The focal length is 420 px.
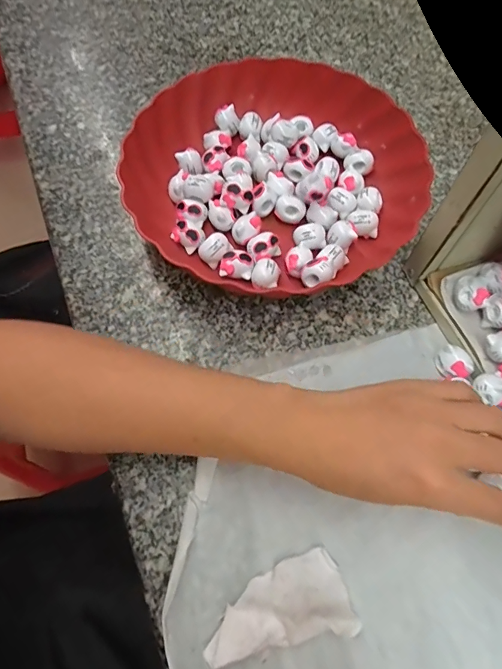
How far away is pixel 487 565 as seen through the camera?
0.825ft

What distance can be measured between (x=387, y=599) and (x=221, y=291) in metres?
0.237

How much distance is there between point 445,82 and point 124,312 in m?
0.421

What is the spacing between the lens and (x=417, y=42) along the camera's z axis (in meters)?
0.484

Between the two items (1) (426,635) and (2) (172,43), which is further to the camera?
(2) (172,43)

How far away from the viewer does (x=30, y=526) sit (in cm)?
33.9

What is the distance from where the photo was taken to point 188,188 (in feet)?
1.132

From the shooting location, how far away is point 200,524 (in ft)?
0.867

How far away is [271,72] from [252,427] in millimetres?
346

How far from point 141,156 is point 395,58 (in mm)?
325

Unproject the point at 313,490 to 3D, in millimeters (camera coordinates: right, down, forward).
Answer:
(40, 102, 270)

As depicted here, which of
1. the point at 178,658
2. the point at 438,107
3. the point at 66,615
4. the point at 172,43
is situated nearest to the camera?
the point at 178,658

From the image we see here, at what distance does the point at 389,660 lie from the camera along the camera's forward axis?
23.3 centimetres

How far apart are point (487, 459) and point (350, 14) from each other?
0.545 metres

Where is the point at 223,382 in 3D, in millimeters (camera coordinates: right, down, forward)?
(-16, 28, 237)

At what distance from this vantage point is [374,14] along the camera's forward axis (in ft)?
1.668

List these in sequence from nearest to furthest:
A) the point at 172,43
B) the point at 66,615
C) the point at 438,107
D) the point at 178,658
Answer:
1. the point at 178,658
2. the point at 66,615
3. the point at 438,107
4. the point at 172,43

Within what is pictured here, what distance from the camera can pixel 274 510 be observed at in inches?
10.55

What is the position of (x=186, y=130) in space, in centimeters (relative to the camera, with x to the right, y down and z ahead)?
(-6.0, -19.0, 38.6)

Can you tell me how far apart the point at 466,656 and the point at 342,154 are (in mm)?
379

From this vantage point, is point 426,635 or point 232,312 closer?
point 426,635

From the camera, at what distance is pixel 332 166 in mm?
366

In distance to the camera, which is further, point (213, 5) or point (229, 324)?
point (213, 5)
